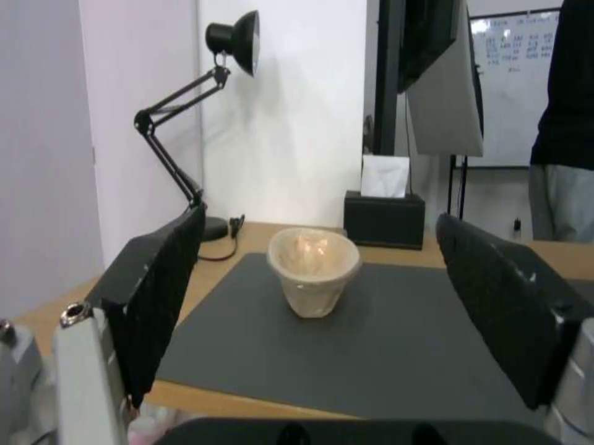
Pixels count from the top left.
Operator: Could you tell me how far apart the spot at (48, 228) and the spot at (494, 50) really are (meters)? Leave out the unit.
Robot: 2.882
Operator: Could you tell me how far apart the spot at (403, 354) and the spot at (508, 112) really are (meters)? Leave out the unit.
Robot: 2.629
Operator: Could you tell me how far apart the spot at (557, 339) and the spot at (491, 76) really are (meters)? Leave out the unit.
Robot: 2.855
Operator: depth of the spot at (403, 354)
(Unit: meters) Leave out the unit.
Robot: 0.395
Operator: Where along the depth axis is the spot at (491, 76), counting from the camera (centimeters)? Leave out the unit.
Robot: 234.6
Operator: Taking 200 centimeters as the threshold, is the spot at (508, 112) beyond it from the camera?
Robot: yes
